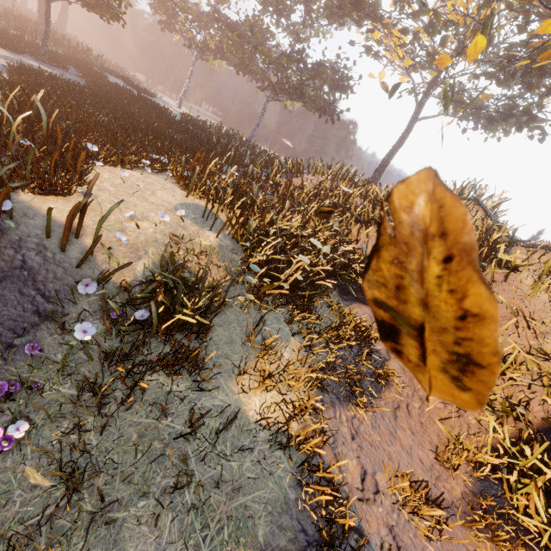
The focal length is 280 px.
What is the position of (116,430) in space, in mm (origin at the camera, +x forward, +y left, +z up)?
(3312, 1910, -1858)

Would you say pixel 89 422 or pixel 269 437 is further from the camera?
pixel 269 437

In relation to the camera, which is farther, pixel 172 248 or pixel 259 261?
pixel 259 261

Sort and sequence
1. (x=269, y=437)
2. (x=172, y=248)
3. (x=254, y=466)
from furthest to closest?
(x=172, y=248), (x=269, y=437), (x=254, y=466)

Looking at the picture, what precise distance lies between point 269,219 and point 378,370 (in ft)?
16.6

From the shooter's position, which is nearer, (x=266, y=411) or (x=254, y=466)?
(x=254, y=466)

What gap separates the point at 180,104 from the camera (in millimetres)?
38250

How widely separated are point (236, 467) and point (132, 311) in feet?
9.71

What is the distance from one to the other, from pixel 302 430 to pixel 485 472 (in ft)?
13.0

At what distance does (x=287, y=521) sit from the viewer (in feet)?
10.6

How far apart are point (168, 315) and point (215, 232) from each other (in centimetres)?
345

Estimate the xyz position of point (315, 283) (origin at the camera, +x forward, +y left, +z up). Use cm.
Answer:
(898, -130, -27)

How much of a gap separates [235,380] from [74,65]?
2647 cm

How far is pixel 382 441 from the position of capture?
18.2 feet

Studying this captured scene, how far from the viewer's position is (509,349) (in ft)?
23.5

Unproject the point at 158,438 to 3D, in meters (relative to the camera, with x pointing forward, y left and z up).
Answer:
(3.38, 1.43, -2.00)

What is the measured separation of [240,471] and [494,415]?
566cm

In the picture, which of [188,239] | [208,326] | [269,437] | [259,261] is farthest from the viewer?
[259,261]

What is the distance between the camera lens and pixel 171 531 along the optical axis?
2869 mm

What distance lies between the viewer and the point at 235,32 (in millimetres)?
26500

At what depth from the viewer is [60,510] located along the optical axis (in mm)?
2748

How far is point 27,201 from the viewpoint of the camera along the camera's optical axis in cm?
486

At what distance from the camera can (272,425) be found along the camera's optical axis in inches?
152
